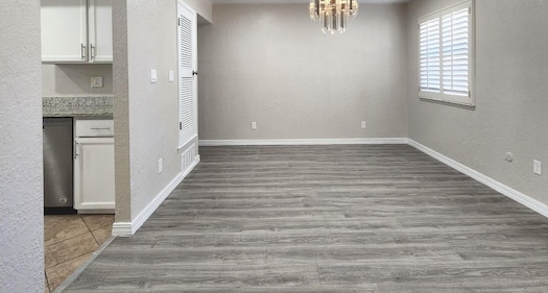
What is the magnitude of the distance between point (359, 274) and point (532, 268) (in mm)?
1021

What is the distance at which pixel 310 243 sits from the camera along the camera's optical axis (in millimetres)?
3317

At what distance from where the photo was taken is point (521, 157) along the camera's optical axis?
172 inches

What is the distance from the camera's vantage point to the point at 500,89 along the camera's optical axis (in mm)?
4806

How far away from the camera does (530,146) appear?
4184 mm

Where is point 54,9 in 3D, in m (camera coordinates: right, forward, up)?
(-2.05, 4.57, 1.28)

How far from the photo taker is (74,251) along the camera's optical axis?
340 cm

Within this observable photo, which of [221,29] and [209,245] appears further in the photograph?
[221,29]

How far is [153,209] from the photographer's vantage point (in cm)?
422

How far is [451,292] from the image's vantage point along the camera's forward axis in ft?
8.13

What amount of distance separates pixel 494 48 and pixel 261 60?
4339 mm

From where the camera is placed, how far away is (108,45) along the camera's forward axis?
4616mm

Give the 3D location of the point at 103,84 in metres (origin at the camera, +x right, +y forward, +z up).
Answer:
(-1.78, 5.08, 0.64)

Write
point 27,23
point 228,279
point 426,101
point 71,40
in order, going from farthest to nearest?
1. point 426,101
2. point 71,40
3. point 228,279
4. point 27,23

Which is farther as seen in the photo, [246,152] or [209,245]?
[246,152]

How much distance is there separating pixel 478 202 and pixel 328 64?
15.3ft

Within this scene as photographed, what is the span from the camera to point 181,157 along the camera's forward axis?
5.59m

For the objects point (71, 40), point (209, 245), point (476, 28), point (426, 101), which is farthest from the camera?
point (426, 101)

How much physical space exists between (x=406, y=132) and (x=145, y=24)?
5.75m

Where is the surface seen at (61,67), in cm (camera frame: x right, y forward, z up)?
(-220, 504, 82)

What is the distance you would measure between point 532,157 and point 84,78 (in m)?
4.41

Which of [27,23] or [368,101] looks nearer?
[27,23]

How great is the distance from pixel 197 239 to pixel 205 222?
0.43 m
